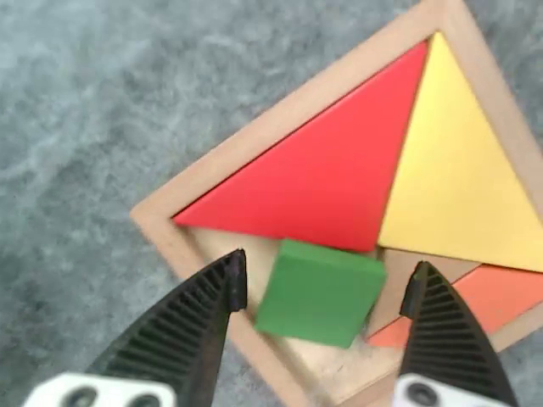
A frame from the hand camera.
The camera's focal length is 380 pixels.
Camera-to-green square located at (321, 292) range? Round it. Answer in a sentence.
The camera is 13 cm from the green square located at (321, 292).
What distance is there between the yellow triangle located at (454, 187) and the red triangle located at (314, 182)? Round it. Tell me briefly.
Around 5 cm.
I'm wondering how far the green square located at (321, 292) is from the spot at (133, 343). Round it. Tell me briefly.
approx 6 cm
